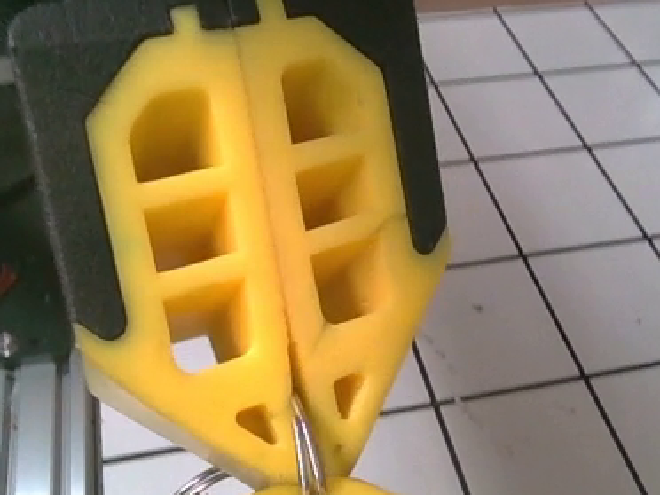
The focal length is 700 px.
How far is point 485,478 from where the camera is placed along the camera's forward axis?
0.399 meters

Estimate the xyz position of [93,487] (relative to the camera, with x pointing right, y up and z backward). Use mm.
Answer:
(-131, -133, -378)

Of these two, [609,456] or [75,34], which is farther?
[609,456]

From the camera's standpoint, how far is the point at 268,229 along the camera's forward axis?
8.8 cm

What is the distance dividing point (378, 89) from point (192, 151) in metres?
0.026

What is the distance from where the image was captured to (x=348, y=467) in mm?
93

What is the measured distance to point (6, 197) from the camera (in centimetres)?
39.3

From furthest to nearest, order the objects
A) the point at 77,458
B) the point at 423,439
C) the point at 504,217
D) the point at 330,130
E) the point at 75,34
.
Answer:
the point at 504,217, the point at 423,439, the point at 77,458, the point at 330,130, the point at 75,34

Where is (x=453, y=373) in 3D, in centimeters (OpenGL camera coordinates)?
(7.7, -7.9, -44.2)

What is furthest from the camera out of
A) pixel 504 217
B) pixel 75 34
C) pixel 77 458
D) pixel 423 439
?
pixel 504 217

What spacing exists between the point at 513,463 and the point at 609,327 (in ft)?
0.416

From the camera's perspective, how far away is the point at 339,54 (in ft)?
0.297

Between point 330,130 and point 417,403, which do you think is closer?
point 330,130

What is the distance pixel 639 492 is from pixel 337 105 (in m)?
0.386

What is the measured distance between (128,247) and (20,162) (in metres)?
0.337

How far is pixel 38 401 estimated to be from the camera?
1.335 ft

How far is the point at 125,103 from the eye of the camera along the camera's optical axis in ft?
0.263

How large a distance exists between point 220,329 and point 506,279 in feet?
1.373

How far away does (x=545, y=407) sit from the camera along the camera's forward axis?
1.416ft

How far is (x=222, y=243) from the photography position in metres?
0.091

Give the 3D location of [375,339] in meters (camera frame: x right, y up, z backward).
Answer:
(0.006, -0.012, -0.094)

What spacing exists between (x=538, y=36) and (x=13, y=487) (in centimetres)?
59.5

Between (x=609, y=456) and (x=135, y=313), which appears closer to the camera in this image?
(x=135, y=313)
